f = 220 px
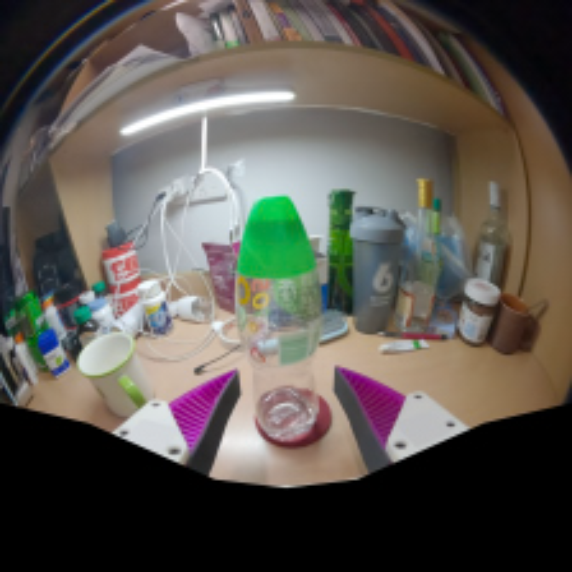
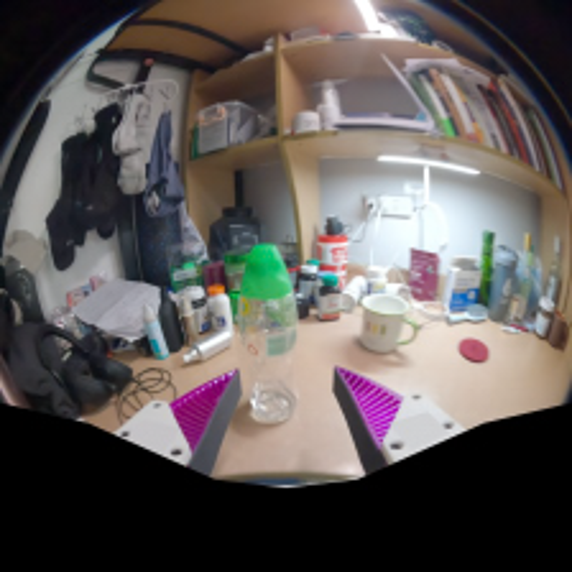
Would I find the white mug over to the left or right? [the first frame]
Left
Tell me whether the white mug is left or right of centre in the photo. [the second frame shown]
Right
